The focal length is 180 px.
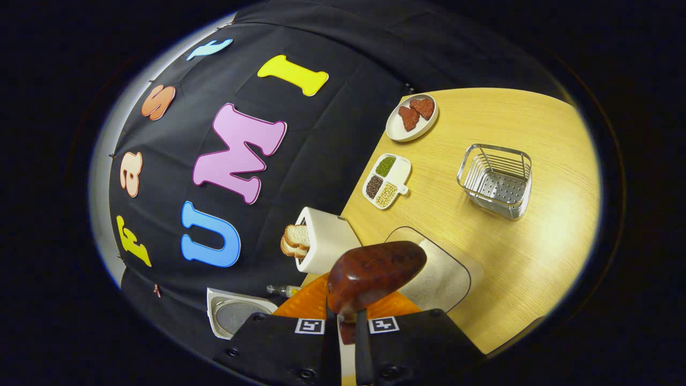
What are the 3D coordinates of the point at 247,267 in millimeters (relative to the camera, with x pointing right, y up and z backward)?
(-449, -372, -641)

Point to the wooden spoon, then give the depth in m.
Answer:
(372, 273), 0.066 m

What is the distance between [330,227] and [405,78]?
863 millimetres

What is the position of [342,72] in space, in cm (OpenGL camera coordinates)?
(-0.6, 62.0, -55.7)

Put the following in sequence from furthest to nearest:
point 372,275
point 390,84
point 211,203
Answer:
point 390,84 > point 211,203 > point 372,275

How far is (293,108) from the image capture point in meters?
0.547

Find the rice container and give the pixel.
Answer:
[387,194]

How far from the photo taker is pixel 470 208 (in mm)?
252

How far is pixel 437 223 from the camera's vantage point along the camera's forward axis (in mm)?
306

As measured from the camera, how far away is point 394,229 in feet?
1.320

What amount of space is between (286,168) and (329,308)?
0.605 m

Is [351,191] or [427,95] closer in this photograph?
[427,95]

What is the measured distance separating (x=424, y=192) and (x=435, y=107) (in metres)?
0.266

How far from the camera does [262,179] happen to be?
59.1 cm

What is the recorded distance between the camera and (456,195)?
0.946 feet

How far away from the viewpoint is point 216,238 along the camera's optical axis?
1.852ft

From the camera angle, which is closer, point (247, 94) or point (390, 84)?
point (247, 94)

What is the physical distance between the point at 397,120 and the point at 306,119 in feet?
1.099

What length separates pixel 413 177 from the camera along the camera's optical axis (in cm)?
40.8
